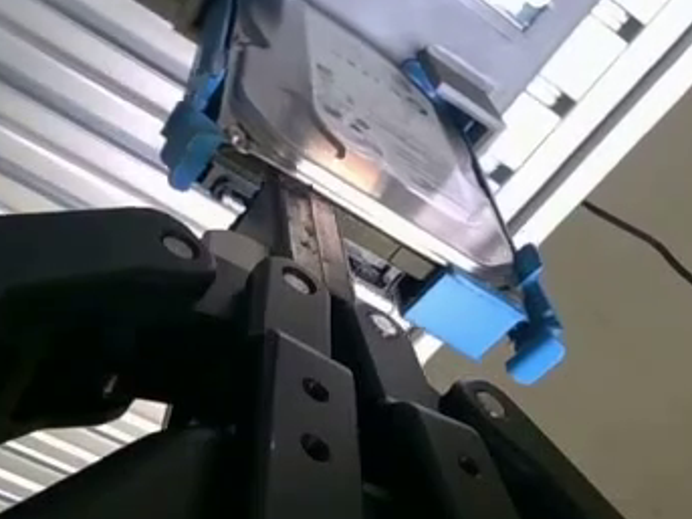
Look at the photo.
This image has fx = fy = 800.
[request] Where along the depth axis is point x=434, y=112, counting from the camera?
(1) 11.9 inches
(2) 7.6 inches
[reply] 1
[request] Estimate depth: the disk near x=354, y=140.
(1) 6.3 inches
(2) 8.9 inches
[reply] 2
[request] Give the depth of point x=475, y=150 relative to the camera.
(1) 12.4 inches
(2) 7.6 inches
(3) 4.6 inches
[reply] 1
